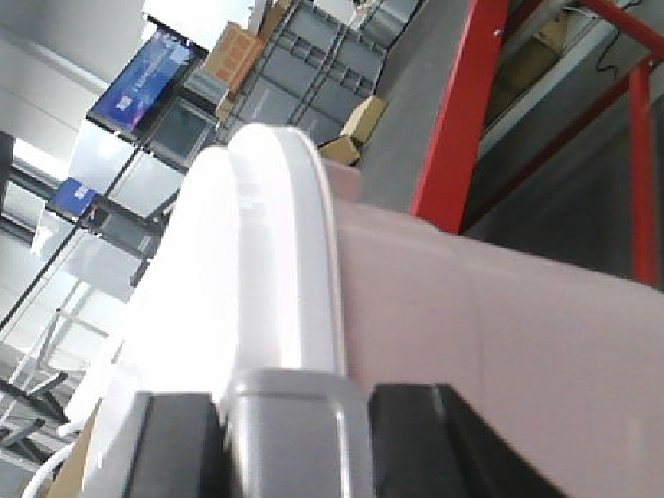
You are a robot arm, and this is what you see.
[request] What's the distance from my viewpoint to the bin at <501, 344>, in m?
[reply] Around 0.174 metres.
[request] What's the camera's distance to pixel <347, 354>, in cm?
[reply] Around 13.9 centimetres.
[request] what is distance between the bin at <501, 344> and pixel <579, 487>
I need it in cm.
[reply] Around 3.8 centimetres.
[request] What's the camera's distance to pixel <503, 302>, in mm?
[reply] Around 184 millimetres.
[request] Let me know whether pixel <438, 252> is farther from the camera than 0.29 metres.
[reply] Nope.
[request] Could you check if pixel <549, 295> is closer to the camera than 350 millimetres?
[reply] Yep.
